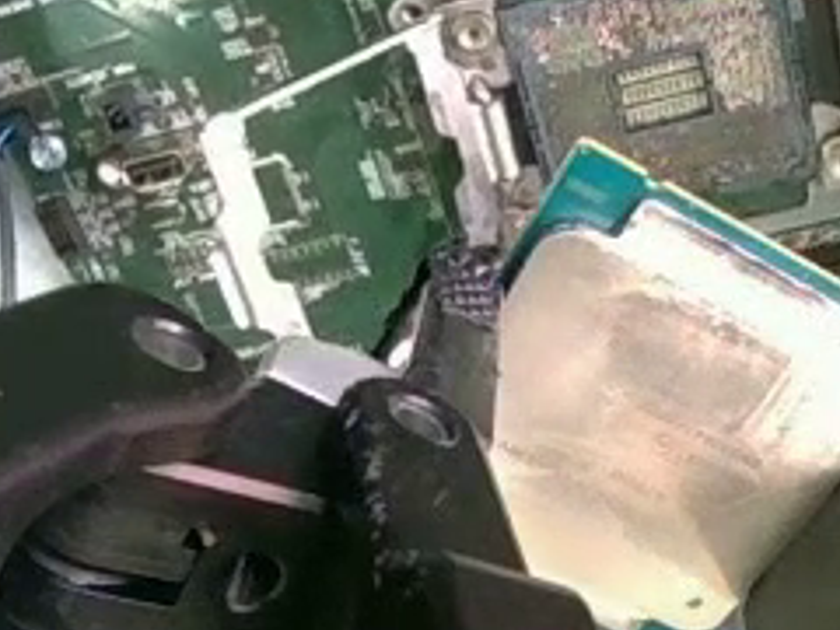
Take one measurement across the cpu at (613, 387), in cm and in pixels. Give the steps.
Physical size ≈ 3.7 cm
Opposite edges: (498, 320), (813, 504)
Apparent size = sqrt((813 - 498)^2 + (504 - 320)^2) = 365 px
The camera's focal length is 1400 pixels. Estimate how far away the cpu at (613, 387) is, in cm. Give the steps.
Depth = focal length * physical size / apparent size = 1400 * 3.7 / 365 = 14.2 cm
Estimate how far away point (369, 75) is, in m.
0.295
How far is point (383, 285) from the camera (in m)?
0.324
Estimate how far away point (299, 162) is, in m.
0.307
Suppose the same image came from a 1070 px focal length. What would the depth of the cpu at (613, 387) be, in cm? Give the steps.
Depth = focal length * physical size / apparent size = 1070 * 3.7 / 365 = 10.8 cm
